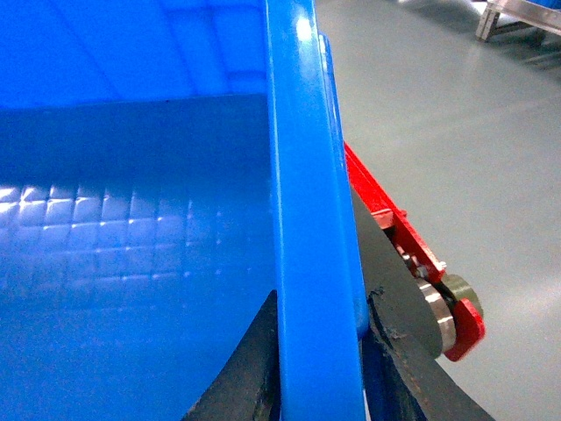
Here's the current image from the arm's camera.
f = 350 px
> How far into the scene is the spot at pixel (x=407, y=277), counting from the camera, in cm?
39.9 centimeters
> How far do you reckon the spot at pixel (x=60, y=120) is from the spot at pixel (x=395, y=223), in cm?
41.5 centimeters
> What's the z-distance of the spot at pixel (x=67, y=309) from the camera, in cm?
23.3 centimeters
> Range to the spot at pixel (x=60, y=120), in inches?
11.3 inches
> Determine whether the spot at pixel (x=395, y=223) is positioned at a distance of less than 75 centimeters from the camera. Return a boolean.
true
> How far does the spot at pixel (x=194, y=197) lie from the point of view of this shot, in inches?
10.2 inches
